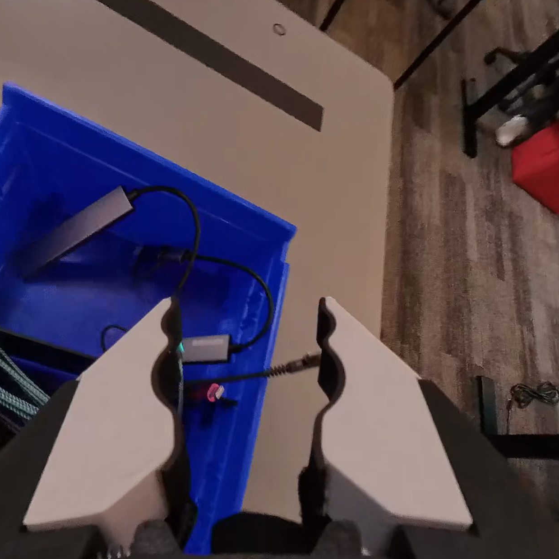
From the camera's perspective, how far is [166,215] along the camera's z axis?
0.996 feet

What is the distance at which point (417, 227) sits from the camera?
1.748 m

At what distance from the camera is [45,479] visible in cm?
5.8

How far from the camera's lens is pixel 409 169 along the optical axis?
1.882 metres

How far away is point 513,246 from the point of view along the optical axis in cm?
208.5

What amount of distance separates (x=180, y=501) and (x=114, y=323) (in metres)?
0.258

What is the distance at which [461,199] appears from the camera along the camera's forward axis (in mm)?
2009

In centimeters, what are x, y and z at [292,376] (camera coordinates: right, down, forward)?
(1.1, 10.1, 36.0)

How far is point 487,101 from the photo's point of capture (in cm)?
222.1

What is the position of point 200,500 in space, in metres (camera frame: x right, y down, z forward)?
(-0.054, 0.150, 0.222)

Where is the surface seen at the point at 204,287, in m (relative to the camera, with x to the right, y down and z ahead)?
(-0.076, 0.010, 0.350)

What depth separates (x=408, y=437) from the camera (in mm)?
74

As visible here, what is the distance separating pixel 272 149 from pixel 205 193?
0.218m

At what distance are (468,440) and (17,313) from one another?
308 mm

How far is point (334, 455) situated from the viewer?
0.069m
